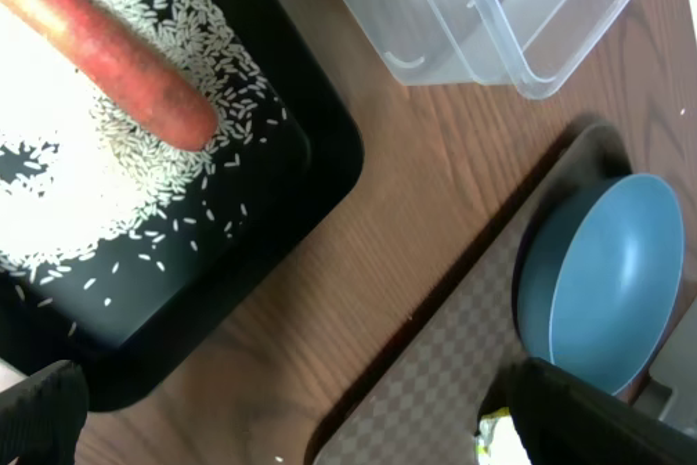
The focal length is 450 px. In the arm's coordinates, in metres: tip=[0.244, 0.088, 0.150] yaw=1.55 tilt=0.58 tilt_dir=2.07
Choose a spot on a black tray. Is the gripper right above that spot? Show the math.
Black tray: pixel (132, 343)
Going straight down, the gripper lands at: (146, 241)
Offset right in the image ~ -0.011 m
Offset up in the image ~ -0.052 m
Image right, in the arm's axes = (cos(yaw), sin(yaw)) = (cos(1.55), sin(1.55)) = (0.021, 1.000)
Image up, in the arm's axes = (-sin(yaw), cos(yaw)) = (-1.000, 0.021)
Move = offset right * image right + offset up * image up = -0.011 * (0.021, 1.000) + (-0.052) * (-1.000, 0.021) = (0.052, -0.012) m
Goal = tip + move = (0.244, 0.088) + (0.052, -0.012) = (0.296, 0.076) m
Distance to move = sqrt(0.052**2 + (-0.012)**2) = 0.053 m
Lined up (within 0.02 m)? 0.053 >= 0.02, so no
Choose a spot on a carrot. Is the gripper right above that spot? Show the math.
Carrot: pixel (125, 67)
Going straight down, the gripper lands at: (146, 241)
Offset right in the image ~ -0.011 m
Offset up in the image ~ 0.081 m
Image right, in the arm's axes = (cos(yaw), sin(yaw)) = (cos(1.55), sin(1.55)) = (0.021, 1.000)
Image up, in the arm's axes = (-sin(yaw), cos(yaw)) = (-1.000, 0.021)
Move = offset right * image right + offset up * image up = -0.011 * (0.021, 1.000) + 0.081 * (-1.000, 0.021) = (-0.081, -0.009) m
Goal = tip + move = (0.244, 0.088) + (-0.081, -0.009) = (0.163, 0.079) m
Distance to move = sqrt((-0.081)**2 + (-0.009)**2) = 0.081 m
Lined up (within 0.02 m)? 0.081 >= 0.02, so no
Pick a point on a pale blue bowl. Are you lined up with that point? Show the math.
Pale blue bowl: pixel (605, 258)
Going straight down, the gripper lands at: (146, 241)
Offset right in the image ~ 0.415 m
Offset up in the image ~ -0.053 m
Image right, in the arm's axes = (cos(yaw), sin(yaw)) = (cos(1.55), sin(1.55)) = (0.021, 1.000)
Image up, in the arm's axes = (-sin(yaw), cos(yaw)) = (-1.000, 0.021)
Move = offset right * image right + offset up * image up = 0.415 * (0.021, 1.000) + (-0.053) * (-1.000, 0.021) = (0.062, 0.414) m
Goal = tip + move = (0.244, 0.088) + (0.062, 0.414) = (0.306, 0.502) m
Distance to move = sqrt(0.062**2 + 0.414**2) = 0.419 m
Lined up (within 0.02 m)? 0.419 >= 0.02, so no
